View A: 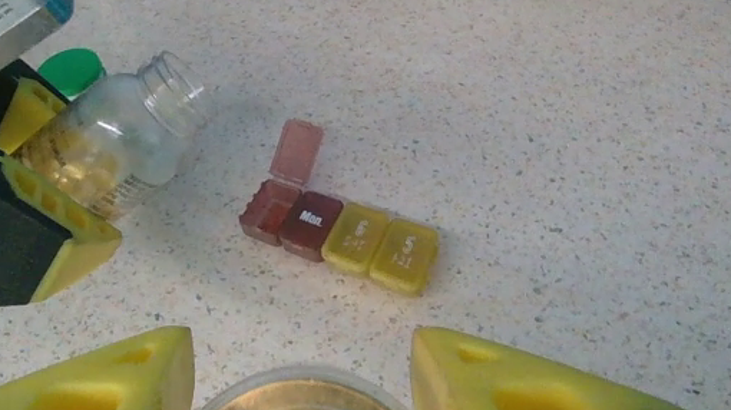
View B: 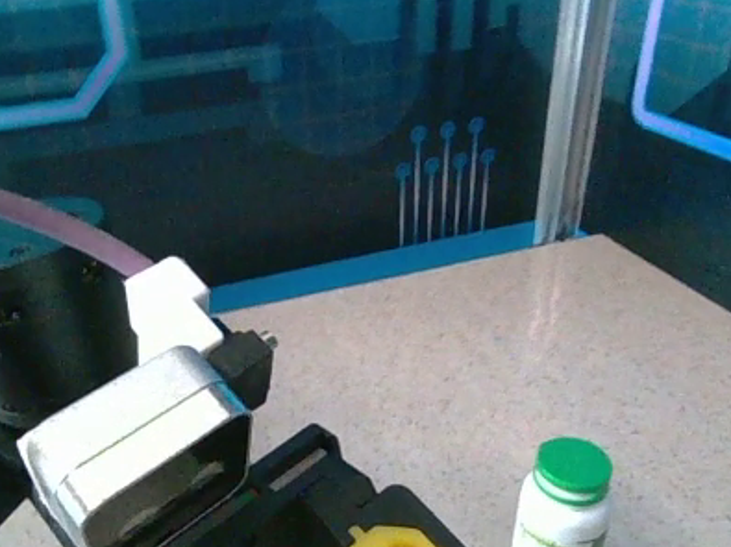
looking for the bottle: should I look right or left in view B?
Right.
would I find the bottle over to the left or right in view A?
Left.
